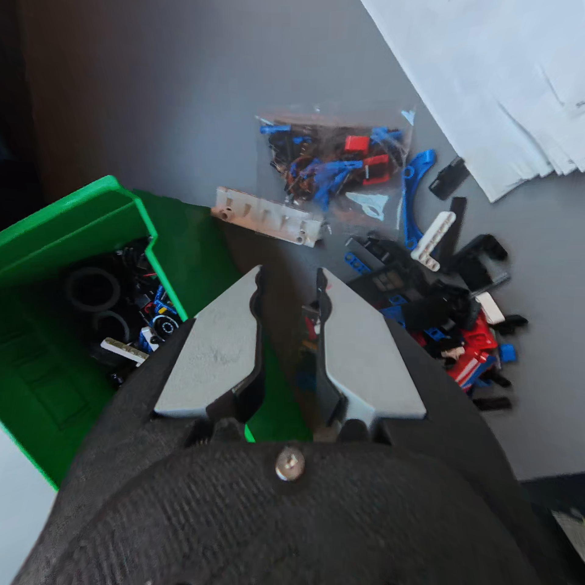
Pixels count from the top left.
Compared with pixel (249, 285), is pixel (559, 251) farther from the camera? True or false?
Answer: true
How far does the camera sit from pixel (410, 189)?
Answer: Pixel (410, 189) has a depth from the camera of 6.9 in.
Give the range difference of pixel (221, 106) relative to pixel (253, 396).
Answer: Relative to the camera, pixel (221, 106) is deeper than pixel (253, 396) by 4.4 in.
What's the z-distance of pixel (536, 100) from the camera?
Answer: The estimated depth of pixel (536, 100) from the camera is 5.7 in.
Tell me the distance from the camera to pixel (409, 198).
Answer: The camera depth at pixel (409, 198) is 7.0 in.
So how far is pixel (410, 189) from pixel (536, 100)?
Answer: Pixel (410, 189) and pixel (536, 100) sit about 3.0 in from each other.
